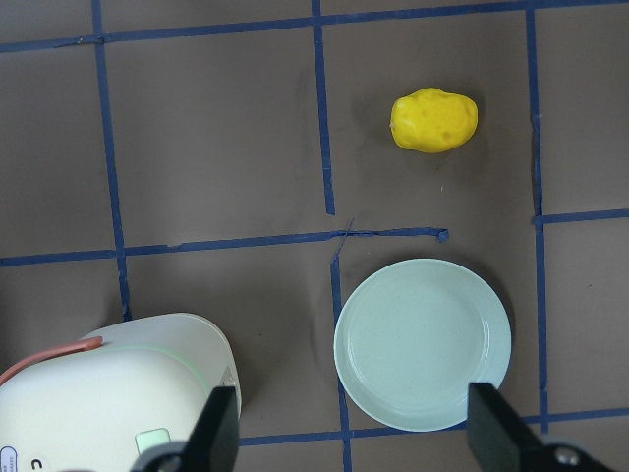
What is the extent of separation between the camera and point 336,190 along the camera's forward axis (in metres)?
0.513

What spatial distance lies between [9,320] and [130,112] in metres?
0.282

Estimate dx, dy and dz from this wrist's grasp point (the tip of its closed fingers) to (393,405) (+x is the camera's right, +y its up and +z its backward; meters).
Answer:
(0.073, -0.138, -0.362)

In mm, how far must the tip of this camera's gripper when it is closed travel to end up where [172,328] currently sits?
342

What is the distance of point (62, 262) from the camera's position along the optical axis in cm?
52.2

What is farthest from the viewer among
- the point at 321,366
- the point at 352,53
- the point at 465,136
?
the point at 321,366

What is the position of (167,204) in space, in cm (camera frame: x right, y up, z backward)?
(-17.3, 3.3, -51.4)

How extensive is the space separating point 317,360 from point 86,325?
0.272m

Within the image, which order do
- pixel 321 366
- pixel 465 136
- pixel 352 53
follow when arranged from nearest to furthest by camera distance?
1. pixel 465 136
2. pixel 352 53
3. pixel 321 366

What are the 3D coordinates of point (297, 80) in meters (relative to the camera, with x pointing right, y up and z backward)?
(-0.026, 0.169, -0.502)

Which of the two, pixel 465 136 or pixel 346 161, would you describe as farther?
pixel 346 161

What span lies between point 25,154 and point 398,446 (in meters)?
0.547

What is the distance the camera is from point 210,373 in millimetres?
418

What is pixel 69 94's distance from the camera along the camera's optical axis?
50.3 cm

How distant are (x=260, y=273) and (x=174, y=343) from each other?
0.136 metres

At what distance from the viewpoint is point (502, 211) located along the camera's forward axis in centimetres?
51.5

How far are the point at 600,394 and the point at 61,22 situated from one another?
748mm

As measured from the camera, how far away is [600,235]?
0.518m

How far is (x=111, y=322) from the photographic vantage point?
0.527 m

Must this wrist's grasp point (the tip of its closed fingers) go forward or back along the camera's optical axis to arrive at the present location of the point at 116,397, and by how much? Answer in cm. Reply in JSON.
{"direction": "forward", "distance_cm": 19.5}

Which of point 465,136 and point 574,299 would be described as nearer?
point 465,136

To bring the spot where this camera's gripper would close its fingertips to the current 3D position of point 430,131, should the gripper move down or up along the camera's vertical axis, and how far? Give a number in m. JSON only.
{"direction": "up", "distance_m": 0.163}

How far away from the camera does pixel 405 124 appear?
462mm

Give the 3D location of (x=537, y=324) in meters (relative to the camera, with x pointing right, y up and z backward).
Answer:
(0.252, -0.107, -0.527)

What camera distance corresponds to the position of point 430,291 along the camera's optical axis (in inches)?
20.23

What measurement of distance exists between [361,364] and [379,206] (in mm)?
182

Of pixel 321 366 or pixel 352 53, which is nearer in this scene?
pixel 352 53
